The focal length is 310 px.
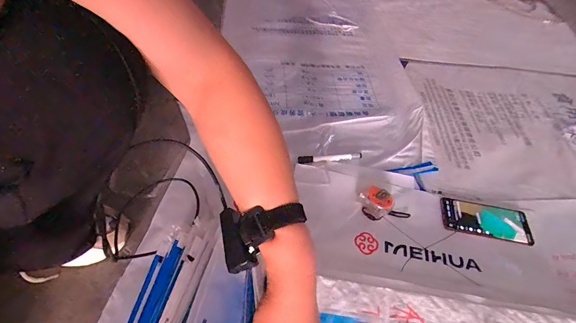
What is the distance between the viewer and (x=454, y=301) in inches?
18.69

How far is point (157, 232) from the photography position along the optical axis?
21.77 inches

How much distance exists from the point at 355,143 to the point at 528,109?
54.8 cm

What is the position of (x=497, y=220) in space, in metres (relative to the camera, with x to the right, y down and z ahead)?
(0.421, 0.118, 0.614)

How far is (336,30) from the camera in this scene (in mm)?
1028

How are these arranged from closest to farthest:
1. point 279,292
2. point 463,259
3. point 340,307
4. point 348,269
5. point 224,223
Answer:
1. point 279,292
2. point 224,223
3. point 340,307
4. point 348,269
5. point 463,259

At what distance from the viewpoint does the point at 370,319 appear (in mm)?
443

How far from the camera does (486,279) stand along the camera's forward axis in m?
0.53

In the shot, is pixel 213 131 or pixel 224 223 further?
pixel 224 223

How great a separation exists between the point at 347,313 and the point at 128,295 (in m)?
0.34

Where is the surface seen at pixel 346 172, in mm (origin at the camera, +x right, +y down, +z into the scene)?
(129, 23, 672)

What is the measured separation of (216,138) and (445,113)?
72.2 centimetres

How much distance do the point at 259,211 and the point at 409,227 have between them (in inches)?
15.74

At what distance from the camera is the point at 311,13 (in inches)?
46.95

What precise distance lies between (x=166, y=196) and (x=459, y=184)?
0.63 meters

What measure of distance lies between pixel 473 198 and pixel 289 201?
519mm

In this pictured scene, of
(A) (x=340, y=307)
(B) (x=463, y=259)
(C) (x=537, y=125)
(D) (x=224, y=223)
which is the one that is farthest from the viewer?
(C) (x=537, y=125)

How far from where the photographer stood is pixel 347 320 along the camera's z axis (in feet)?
1.44

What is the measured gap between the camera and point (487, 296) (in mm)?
491

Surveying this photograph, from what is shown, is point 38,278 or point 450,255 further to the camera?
point 450,255

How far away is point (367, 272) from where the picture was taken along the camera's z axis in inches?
19.87

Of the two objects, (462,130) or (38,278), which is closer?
(38,278)

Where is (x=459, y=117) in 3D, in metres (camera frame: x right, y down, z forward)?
(0.467, -0.119, 0.835)
